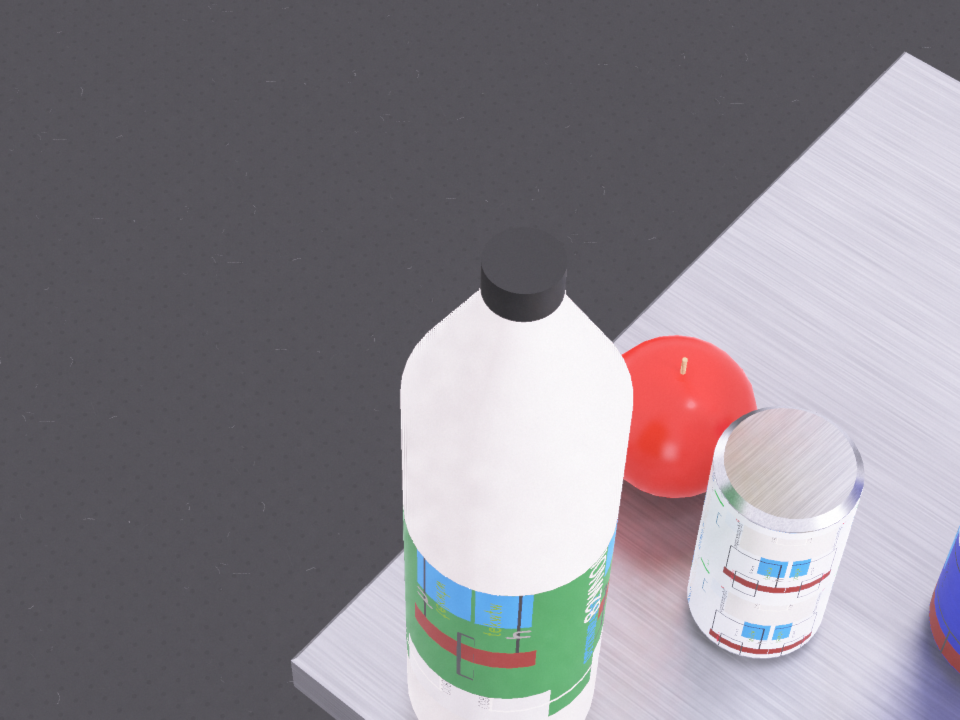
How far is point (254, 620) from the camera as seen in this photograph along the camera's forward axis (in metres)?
1.965

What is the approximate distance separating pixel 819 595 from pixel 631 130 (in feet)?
4.887

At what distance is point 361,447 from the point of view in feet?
6.849

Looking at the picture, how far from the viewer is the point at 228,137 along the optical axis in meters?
2.342

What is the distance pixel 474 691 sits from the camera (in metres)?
0.867

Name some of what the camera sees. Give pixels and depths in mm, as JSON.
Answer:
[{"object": "can", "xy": [773, 530], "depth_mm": 861}]

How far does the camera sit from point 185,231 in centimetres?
225.6

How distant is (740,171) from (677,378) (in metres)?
1.397

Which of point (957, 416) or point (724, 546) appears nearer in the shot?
point (724, 546)

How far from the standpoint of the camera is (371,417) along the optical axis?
2.110m

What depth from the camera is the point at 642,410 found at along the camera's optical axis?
0.959 metres

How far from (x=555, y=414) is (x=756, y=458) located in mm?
181

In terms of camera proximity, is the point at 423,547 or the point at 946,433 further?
the point at 946,433

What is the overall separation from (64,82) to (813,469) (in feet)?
5.535

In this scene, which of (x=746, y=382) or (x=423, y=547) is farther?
(x=746, y=382)

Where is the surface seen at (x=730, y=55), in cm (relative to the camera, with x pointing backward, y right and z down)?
(-243.6, 30.3, -36.8)

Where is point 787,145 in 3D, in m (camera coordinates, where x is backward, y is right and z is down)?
(-2.350, 0.359, -0.250)

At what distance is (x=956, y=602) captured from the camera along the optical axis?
920 mm
